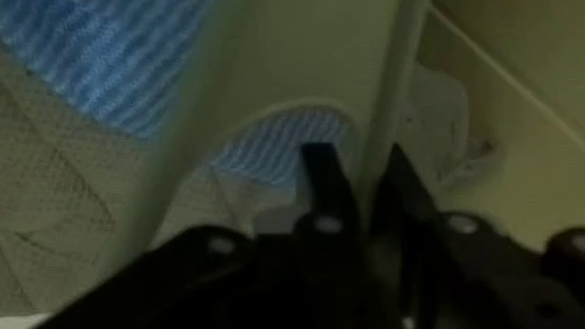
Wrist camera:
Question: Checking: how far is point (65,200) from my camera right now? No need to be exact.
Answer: 30 cm

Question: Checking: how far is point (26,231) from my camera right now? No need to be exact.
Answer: 31 cm

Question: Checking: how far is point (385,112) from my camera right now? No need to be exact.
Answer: 17 cm

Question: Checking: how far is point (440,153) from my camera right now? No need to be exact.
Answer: 38 cm

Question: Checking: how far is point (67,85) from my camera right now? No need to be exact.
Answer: 25 cm

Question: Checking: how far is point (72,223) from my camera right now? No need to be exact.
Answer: 31 cm

